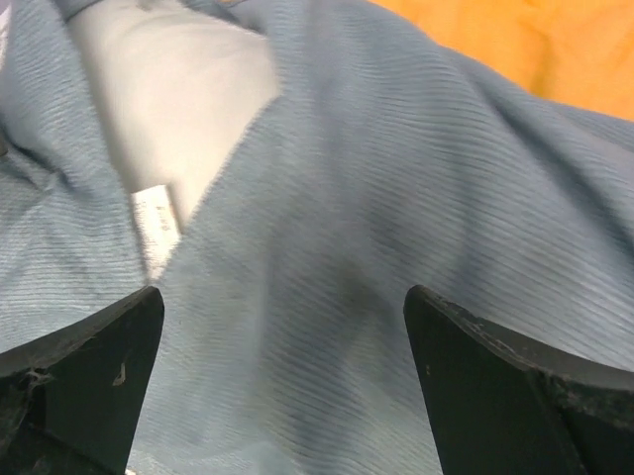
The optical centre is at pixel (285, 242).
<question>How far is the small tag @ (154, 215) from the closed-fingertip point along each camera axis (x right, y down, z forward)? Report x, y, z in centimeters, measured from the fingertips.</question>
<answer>[-6.3, -3.2, 6.0]</answer>
